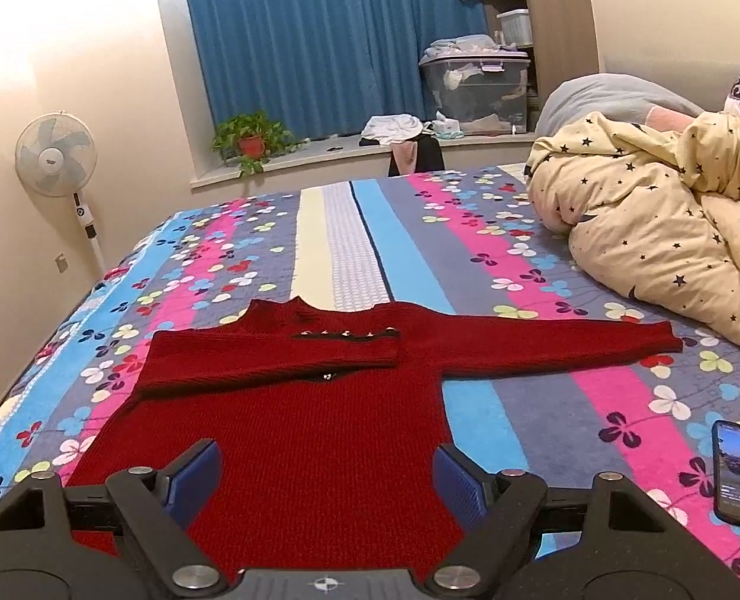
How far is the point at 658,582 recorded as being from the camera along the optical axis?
1.83 inches

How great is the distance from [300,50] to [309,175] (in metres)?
0.962

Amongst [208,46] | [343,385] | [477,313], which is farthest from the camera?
[208,46]

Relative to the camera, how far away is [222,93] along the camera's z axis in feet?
8.187

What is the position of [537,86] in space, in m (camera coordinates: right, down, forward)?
(0.952, -1.206, 2.151)

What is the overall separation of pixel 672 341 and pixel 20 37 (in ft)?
9.488

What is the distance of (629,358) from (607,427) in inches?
6.66

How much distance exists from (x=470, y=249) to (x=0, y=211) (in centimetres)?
196.3

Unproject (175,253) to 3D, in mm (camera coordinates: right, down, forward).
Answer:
(-592, -152, 1268)

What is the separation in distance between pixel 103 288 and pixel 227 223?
503 mm

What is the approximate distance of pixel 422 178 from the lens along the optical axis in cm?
168.5

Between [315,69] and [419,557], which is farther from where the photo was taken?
[315,69]

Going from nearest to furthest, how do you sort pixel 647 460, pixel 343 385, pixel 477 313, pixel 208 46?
pixel 647 460 → pixel 343 385 → pixel 477 313 → pixel 208 46

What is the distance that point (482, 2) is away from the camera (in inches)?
93.81

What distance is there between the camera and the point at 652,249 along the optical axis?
0.696 metres

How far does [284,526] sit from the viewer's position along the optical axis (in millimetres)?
406

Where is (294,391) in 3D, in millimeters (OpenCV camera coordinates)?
(-105, 127, 608)

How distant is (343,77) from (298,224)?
5.496 feet

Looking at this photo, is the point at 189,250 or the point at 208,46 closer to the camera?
the point at 189,250

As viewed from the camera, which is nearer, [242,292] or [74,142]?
[242,292]

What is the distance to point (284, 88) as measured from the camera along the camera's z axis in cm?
253.3

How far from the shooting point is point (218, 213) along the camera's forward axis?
1.593m

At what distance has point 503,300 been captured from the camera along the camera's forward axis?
0.814 metres
